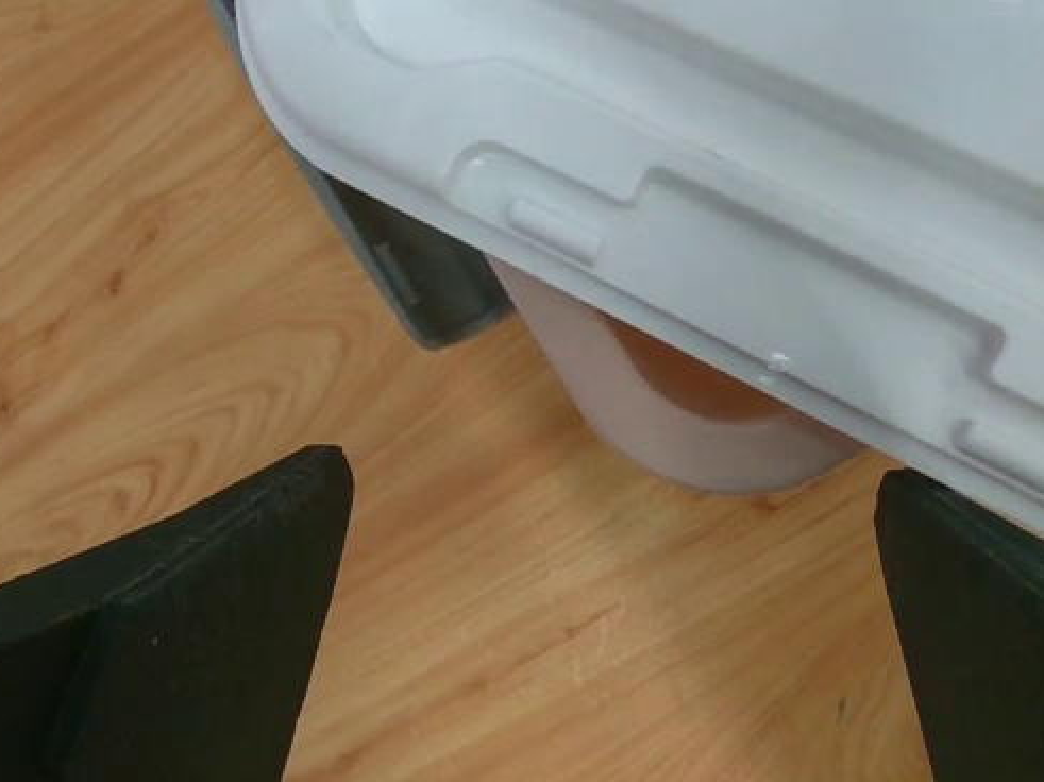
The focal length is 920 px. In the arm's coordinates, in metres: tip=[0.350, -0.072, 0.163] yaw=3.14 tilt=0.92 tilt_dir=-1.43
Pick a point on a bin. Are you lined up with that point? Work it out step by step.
Bin: pixel (696, 432)
Where the gripper would land, going straight down: (698, 443)
Offset right in the picture ≈ 0.014 m
Offset up in the picture ≈ 0.008 m
Picture right, in the arm's axes = (cos(yaw), sin(yaw)) = (cos(3.14), sin(3.14)) = (-1.000, 0.002)
Picture up, in the arm's axes = (-sin(yaw), cos(yaw)) = (-0.002, -1.000)
Move = offset right × picture right + offset up × picture up = 0.014 × (-1.000, 0.002) + 0.008 × (-0.002, -1.000) = (-0.014, -0.008) m
New position = tip + move = (0.350, -0.072) + (-0.014, -0.008) = (0.336, -0.080) m
Distance to move = √((-0.014)² + (-0.008)²) = 0.016 m
Lined up (within 0.02 m)? 0.016 < 0.02, so yes
